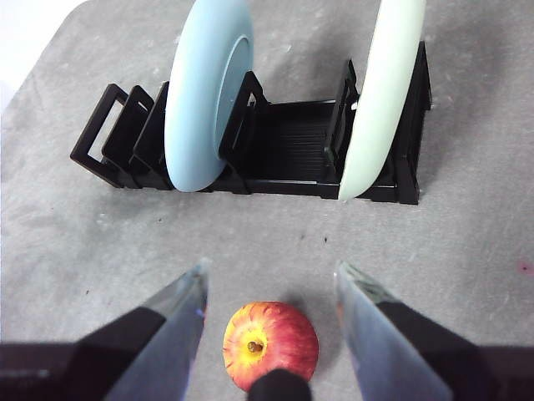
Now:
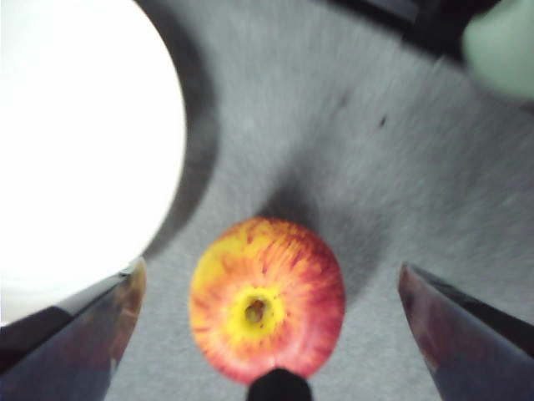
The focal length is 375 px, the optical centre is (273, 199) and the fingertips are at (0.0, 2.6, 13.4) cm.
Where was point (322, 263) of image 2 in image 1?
[280, 308]
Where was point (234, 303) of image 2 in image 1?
[242, 344]
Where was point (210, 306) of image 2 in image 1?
[230, 348]
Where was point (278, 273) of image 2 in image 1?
[258, 318]
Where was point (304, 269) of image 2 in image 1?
[270, 312]
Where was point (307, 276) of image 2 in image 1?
[272, 315]
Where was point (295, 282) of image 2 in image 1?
[266, 320]
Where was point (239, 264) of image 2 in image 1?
[239, 320]
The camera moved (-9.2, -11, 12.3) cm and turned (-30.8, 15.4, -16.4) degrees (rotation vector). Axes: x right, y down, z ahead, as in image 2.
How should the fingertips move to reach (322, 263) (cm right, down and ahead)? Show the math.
Match in image 1: (280, 308)
Lens distortion: small
Corrected for the turn = (280, 308) rotated by (30.8, -15.4, 16.4) degrees = (174, 85)
Shift in y = 85 - 263 = -178 px
Pixels from centre = 85 - 199 = -114 px
Depth = (focal length * move down - pixels from centre * move ahead) / shift = (375 * (-11) - (-114) * 12.3) / (-178) = (-4125 - (-1402.2)) / (-178) = -2722.8 / (-178) = 15.3 cm
Right of the camera = (x - centre x) * depth / focal length = (322 - 273) * 15.3 / 375 = 2.0 cm
Down from the camera = (y - centre y) * depth / focal length = (263 - 199) * 15.3 / 375 = 2.6 cm
From the fingertips = (right, down, depth) - fingertips = (2.0, 2.6, 15.3) - (0.0, 2.6, 13.4) = (2.0, 0.0, 1.9) cm
Between the fingers? no
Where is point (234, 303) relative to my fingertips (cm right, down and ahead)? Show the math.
Match in image 1: (242, 344)
Lens distortion: small
Corrected for the turn = (242, 344) rotated by (30.8, -15.4, 16.4) degrees = (127, 109)
Shift in y = 109 - 303 = -194 px
Pixels from centre = 109 - 199 = -90 px
Depth = (focal length * move down - pixels from centre * move ahead) / shift = (375 * (-11) - (-90) * 12.3) / (-194) = (-4125 - (-1107)) / (-194) = -3018 / (-194) = 15.6 cm
Right of the camera = (x - centre x) * depth / focal length = (234 - 273) * 15.6 / 375 = -1.6 cm
Down from the camera = (y - centre y) * depth / focal length = (303 - 199) * 15.6 / 375 = 4.3 cm
From the fingertips = (right, down, depth) - fingertips = (-1.6, 4.3, 15.6) - (0.0, 2.6, 13.4) = (-1.6, 1.7, 2.2) cm
Between the fingers? no
